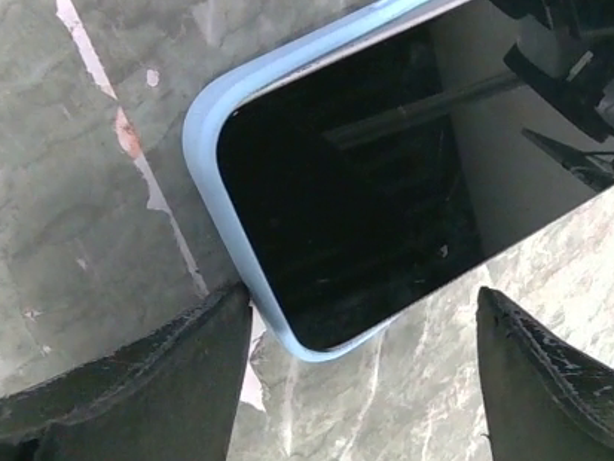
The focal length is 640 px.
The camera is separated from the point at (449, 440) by 22.5 centimetres.
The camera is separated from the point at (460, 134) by 14.8 centimetres.
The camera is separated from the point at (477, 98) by 14.6 centimetres.
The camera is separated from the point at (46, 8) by 11.4 centimetres.
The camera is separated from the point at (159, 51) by 12.5 centimetres.
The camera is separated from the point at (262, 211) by 13.6 centimetres.
